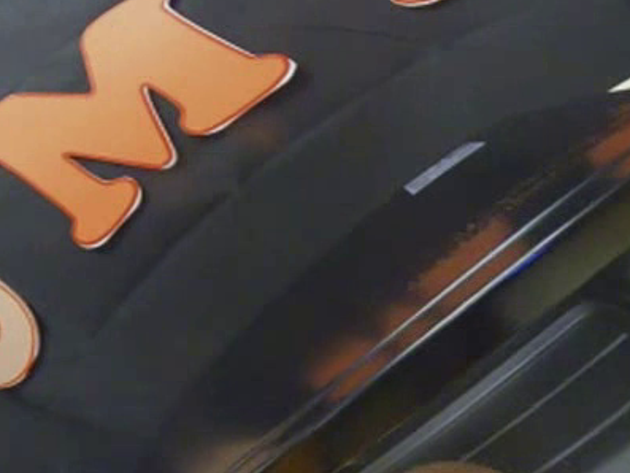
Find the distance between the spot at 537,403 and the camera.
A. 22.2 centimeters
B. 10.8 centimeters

A.

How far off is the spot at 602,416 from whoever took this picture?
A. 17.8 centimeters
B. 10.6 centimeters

A.

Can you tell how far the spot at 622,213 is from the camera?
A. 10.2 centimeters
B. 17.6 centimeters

A.

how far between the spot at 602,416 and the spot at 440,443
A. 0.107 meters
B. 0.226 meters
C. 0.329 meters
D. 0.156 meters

A.

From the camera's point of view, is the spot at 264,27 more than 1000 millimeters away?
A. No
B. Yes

A.

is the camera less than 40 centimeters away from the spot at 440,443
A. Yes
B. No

A.

